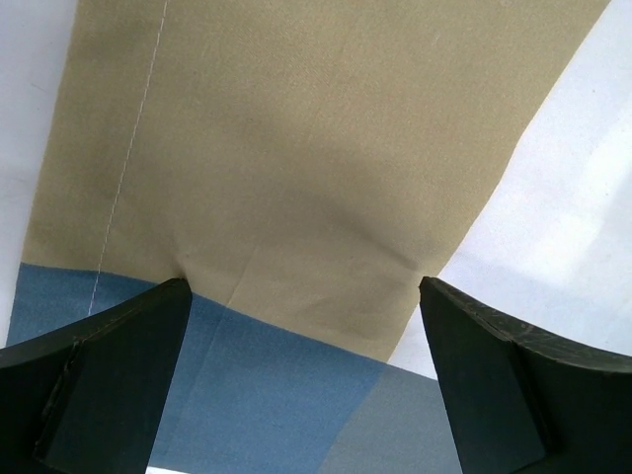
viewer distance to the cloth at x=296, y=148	5in.
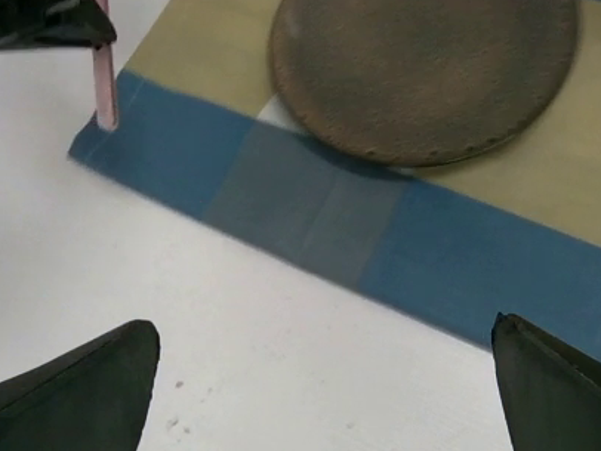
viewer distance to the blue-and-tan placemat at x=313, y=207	18in.
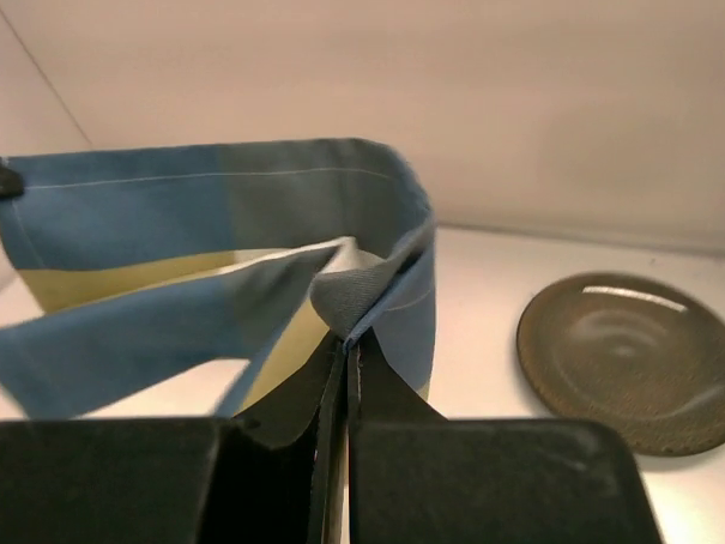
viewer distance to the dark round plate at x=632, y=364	21in.
